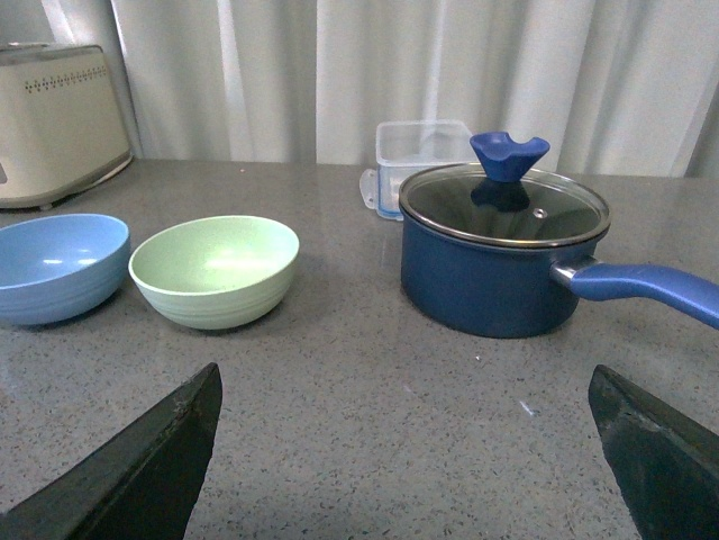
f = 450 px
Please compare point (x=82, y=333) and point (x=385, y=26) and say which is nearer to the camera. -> Point (x=82, y=333) is nearer.
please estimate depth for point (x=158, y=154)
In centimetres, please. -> Maybe 76 cm.
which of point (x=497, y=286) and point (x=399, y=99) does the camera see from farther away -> Point (x=399, y=99) is further away.
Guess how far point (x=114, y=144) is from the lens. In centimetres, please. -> Point (x=114, y=144) sits about 69 cm away.
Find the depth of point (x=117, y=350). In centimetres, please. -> 34 cm or so.
